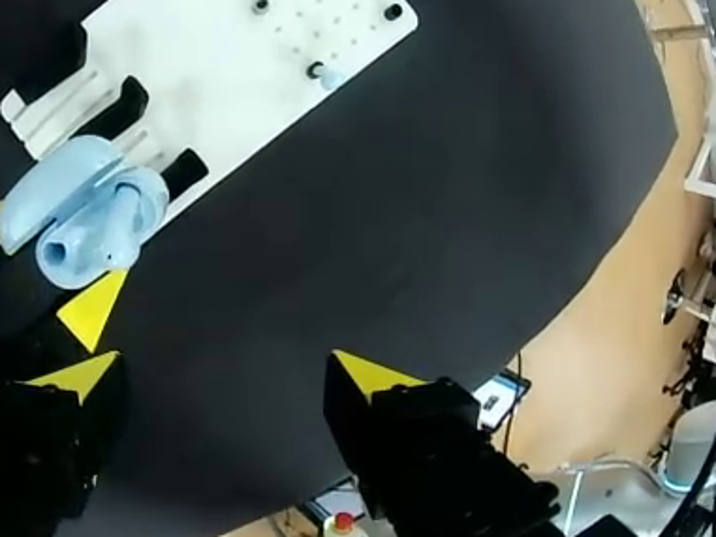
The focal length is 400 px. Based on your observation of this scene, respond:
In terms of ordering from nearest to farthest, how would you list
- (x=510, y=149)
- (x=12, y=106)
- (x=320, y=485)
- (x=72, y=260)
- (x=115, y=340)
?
(x=72, y=260), (x=12, y=106), (x=115, y=340), (x=510, y=149), (x=320, y=485)

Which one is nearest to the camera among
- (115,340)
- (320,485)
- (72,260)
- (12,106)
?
(72,260)

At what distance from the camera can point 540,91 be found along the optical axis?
32.9 cm

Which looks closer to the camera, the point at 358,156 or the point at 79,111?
the point at 79,111

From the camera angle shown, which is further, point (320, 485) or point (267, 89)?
point (320, 485)

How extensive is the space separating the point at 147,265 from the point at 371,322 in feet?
0.617

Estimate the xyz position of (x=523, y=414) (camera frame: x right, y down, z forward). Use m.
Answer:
(0.708, 0.592, 1.455)

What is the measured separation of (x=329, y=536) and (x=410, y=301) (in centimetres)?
40.1

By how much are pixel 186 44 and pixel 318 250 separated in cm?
18.1

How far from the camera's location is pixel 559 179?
0.365 metres

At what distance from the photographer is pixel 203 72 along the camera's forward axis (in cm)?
23.0

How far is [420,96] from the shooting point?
292mm

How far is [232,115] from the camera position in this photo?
24.5 centimetres

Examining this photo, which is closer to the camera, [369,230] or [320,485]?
[369,230]

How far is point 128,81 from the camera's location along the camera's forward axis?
185 mm

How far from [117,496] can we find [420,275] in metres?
0.391

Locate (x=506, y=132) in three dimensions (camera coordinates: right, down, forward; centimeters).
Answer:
(14.0, -11.4, 32.8)

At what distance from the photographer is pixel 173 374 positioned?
0.299 metres

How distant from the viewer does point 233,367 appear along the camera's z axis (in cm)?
31.4

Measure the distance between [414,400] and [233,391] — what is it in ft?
0.894

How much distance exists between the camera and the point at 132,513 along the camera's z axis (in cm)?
34.4

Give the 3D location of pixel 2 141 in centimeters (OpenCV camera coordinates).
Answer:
(-26.0, -9.1, 19.7)

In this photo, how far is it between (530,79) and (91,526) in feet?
2.261
